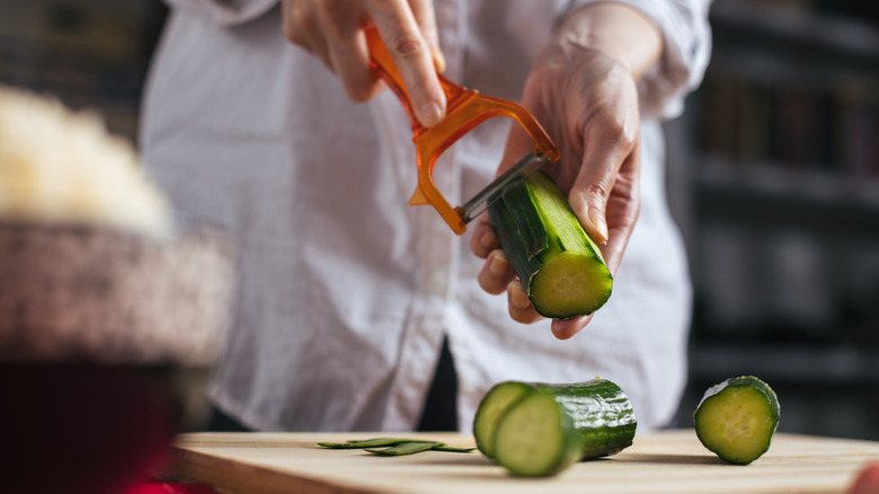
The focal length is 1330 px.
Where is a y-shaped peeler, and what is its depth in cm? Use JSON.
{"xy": [454, 130], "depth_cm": 78.9}
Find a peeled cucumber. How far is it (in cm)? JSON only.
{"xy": [550, 249], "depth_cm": 72.7}
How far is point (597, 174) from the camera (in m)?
0.759
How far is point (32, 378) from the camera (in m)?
0.478
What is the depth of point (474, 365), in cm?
90.6
